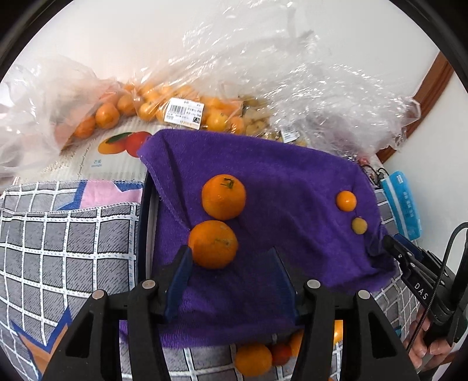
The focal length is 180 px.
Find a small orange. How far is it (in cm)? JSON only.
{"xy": [213, 243], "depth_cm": 13.8}
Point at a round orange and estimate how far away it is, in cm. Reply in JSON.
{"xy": [347, 201], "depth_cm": 22.2}
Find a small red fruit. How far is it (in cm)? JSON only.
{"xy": [281, 352], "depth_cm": 11.8}
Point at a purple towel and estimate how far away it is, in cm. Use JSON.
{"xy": [293, 185], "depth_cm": 23.1}
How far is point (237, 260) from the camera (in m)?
0.17
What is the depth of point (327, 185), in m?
0.24
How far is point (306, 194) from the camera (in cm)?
22.9
